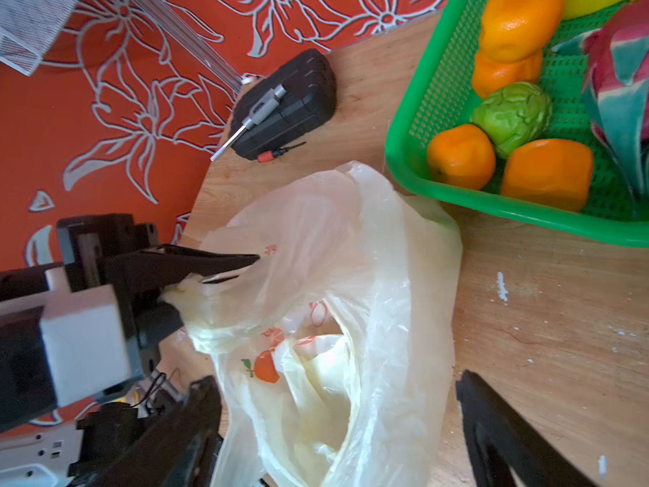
Considering only the image's vertical axis, the way the plastic bag at pixel (332,360) lies from the green fruit at pixel (513,114) is down.
The correct sideways move for the gripper to avoid the green fruit at pixel (513,114) is to the left.
The horizontal direction the green fruit at pixel (513,114) must move in the image to reach the plastic bag at pixel (332,360) is left.
